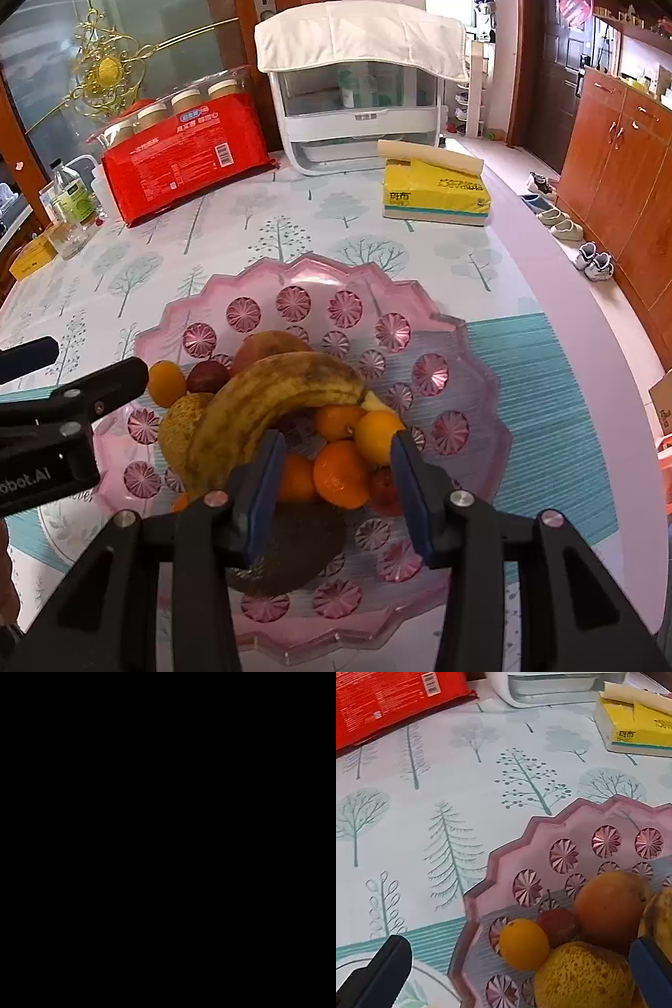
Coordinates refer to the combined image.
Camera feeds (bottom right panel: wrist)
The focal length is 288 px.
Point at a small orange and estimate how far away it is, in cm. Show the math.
Position in the image: (523, 944)
Opposite edges: (507, 964), (539, 926)
Apparent size = sqrt((539 - 507)**2 + (964 - 926)**2) = 50 px
Real size ~ 3.3 cm
Depth = focal length * real size / apparent size = 288 * 3.3 / 50 = 19.0 cm
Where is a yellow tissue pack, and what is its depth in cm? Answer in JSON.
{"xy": [645, 731], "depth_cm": 35.1}
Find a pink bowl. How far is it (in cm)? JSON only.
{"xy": [617, 811], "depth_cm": 24.3}
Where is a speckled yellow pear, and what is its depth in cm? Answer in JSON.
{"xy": [582, 986], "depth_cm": 15.9}
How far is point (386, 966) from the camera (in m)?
0.088
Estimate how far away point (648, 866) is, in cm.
25.2
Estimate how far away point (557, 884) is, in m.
0.240
